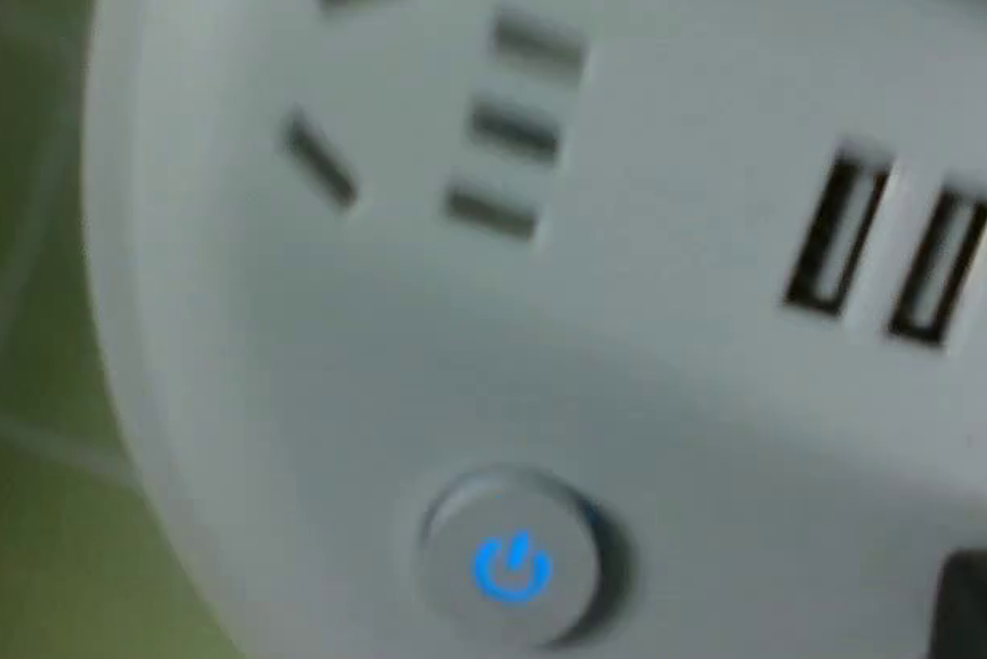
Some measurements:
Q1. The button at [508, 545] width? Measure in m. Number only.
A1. 0.014

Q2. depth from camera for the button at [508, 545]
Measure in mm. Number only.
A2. 116

